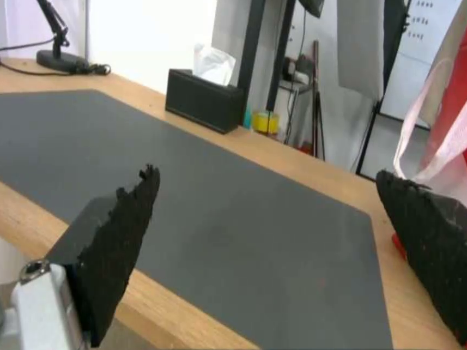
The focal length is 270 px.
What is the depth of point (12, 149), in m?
0.431
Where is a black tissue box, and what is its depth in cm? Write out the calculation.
Location: (211, 104)
Edge pixels: (167, 87), (242, 115)
Apparent size = sqrt((242 - 167)^2 + (115 - 87)^2) = 80 px
Physical size: about 24.5 cm
Depth = focal length * physical size / apparent size = 270 * 24.5 / 80 = 82.7 cm
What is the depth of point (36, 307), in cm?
6.0
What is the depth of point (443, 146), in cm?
28.5
